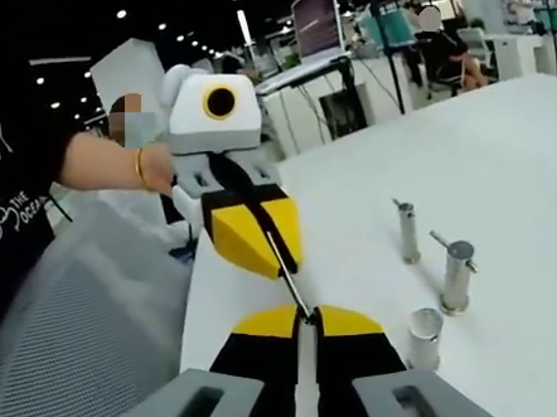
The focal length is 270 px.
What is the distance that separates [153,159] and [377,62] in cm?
209.1

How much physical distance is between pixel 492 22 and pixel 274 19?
4139mm

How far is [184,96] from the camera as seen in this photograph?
0.582 ft

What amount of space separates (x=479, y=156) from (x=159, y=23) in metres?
4.992

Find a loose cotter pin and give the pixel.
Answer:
(287, 275)

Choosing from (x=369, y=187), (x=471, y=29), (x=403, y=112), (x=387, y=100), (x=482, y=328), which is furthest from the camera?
(x=471, y=29)

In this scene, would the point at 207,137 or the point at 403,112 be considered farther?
the point at 403,112

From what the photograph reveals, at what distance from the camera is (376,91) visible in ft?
6.222

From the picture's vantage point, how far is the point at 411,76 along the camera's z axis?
2084mm

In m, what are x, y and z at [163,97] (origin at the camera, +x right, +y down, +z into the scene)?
(-0.099, -0.092, 0.197)

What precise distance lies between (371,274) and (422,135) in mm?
340

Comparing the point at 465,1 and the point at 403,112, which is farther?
the point at 465,1

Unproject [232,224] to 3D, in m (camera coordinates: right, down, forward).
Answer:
(-0.023, 0.008, 0.133)

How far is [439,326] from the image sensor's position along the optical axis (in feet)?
0.357

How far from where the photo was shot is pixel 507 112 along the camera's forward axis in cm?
38.1

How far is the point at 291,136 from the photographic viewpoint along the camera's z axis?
6.755 ft

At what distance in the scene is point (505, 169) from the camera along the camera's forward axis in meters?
0.262

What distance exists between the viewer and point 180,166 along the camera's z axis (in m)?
0.182
